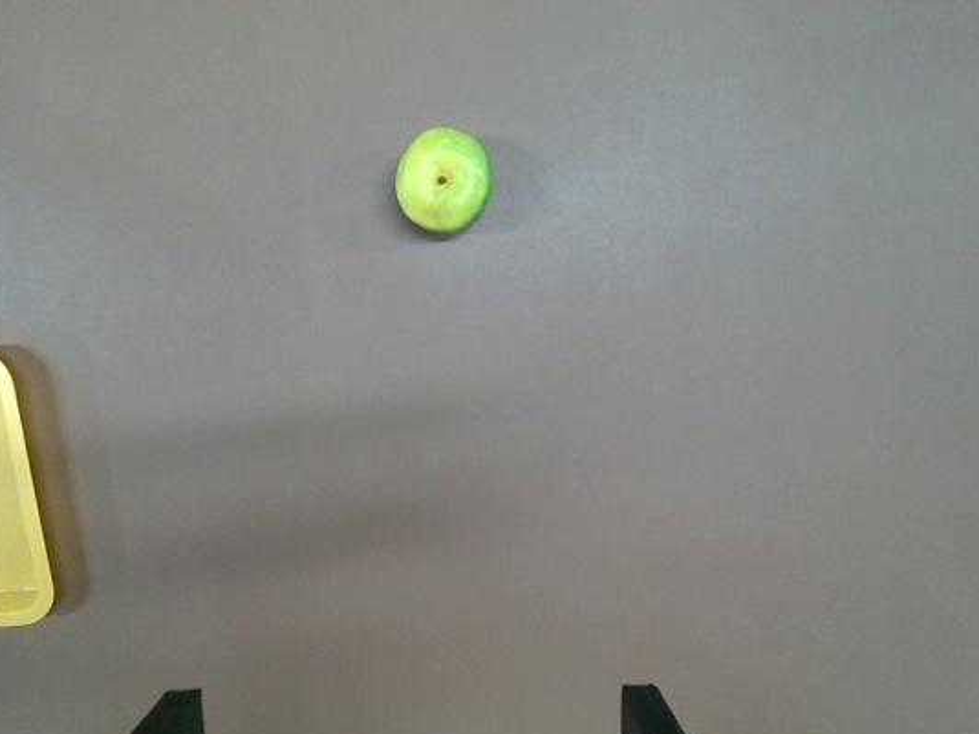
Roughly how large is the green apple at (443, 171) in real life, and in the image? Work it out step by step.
Physical size: about 7.8 cm
Endpoints: (443, 129), (443, 233)
Apparent size = 233 - 129 = 104 px
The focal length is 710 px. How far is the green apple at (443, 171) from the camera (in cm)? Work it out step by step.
Distance from the camera = focal length * physical size / apparent size = 710 * 7.8 / 104 = 53.2 cm
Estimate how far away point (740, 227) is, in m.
0.609
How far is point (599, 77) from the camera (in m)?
0.587
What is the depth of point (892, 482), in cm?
65.3
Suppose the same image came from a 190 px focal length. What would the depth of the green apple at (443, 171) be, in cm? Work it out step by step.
Distance from the camera = focal length * physical size / apparent size = 190 * 7.8 / 104 = 14.2 cm
